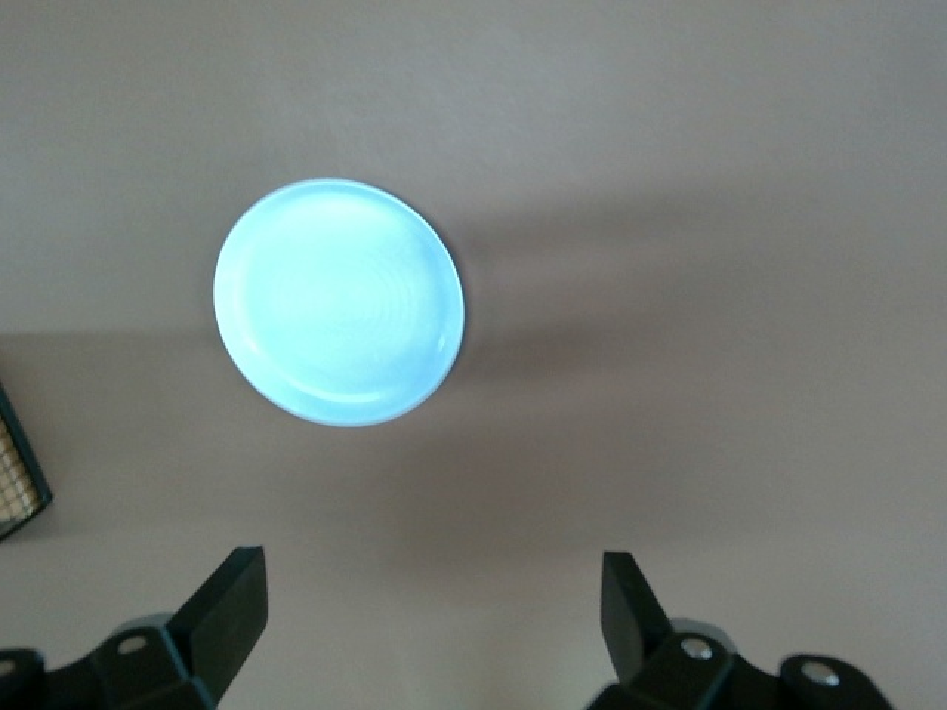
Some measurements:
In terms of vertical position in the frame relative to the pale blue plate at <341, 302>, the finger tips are further down.
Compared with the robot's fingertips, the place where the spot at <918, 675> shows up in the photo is lower.
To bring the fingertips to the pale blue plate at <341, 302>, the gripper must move 9.1 cm to the left, 6.9 cm up and 28.5 cm forward.
